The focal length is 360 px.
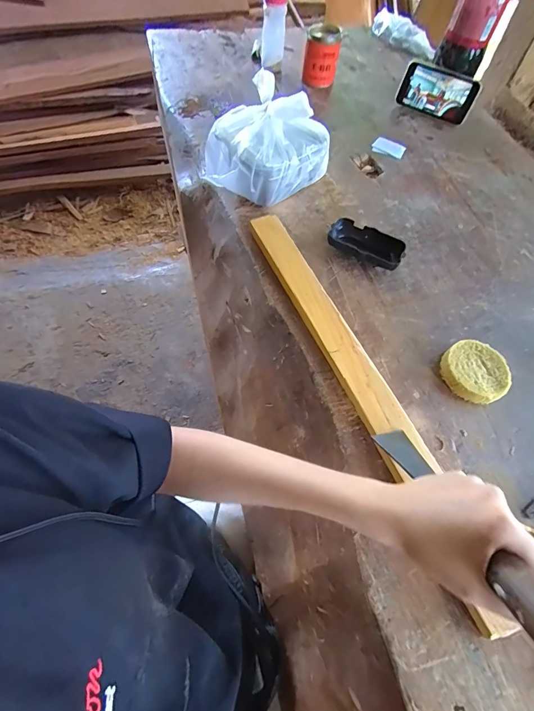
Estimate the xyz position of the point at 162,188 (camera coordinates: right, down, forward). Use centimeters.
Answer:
(-45.2, -71.9, 155.1)

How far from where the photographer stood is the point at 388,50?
0.821 metres

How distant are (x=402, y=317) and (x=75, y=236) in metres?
1.508

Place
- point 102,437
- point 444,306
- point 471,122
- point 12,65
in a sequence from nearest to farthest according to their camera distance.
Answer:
point 102,437 → point 444,306 → point 471,122 → point 12,65

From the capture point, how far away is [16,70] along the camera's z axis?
1.449m

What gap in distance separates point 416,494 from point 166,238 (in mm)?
1467

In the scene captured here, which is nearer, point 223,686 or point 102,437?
point 102,437

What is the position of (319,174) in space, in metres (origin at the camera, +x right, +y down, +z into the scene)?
(0.085, -0.295, 0.584)

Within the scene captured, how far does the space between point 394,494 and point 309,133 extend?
50.1cm

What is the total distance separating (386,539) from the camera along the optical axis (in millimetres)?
276

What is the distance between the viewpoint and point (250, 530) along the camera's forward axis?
50.3 centimetres

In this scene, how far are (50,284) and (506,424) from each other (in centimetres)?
147.3

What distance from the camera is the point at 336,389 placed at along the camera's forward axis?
0.434 meters

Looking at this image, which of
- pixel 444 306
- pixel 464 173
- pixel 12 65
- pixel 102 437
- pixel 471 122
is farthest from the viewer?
pixel 12 65

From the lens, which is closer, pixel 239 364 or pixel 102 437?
pixel 102 437

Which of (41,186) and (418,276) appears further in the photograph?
(41,186)

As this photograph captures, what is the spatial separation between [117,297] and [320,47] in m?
1.003

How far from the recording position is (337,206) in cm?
58.2

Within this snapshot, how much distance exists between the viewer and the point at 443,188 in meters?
0.608

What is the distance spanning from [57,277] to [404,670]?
1.510 m

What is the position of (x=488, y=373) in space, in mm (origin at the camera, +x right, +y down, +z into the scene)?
(267, 21, 433)

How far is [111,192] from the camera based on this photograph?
1551 mm

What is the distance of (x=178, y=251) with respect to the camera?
1.474 meters
